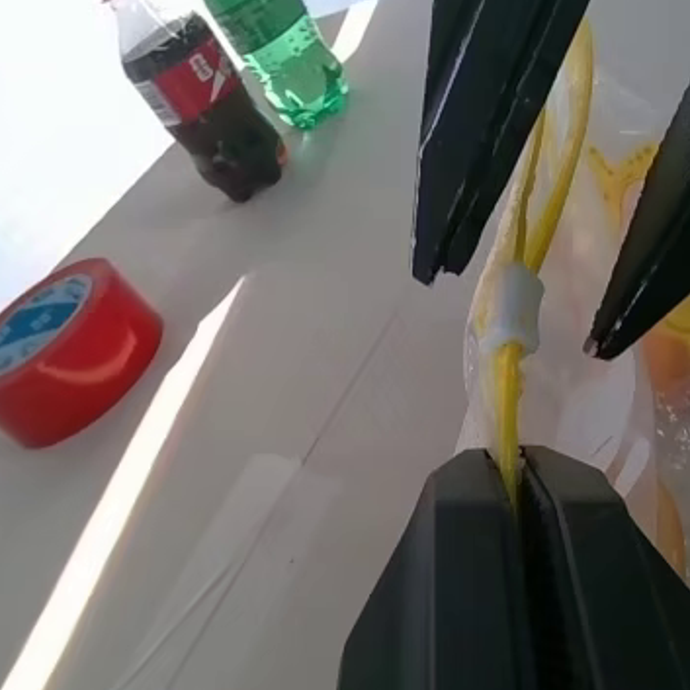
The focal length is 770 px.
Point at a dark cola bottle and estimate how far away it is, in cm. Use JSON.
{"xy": [192, 81], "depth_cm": 46.9}
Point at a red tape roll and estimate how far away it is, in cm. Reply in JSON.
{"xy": [57, 348], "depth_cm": 41.8}
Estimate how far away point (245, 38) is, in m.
0.518
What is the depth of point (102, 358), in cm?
43.1
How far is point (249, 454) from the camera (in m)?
0.338
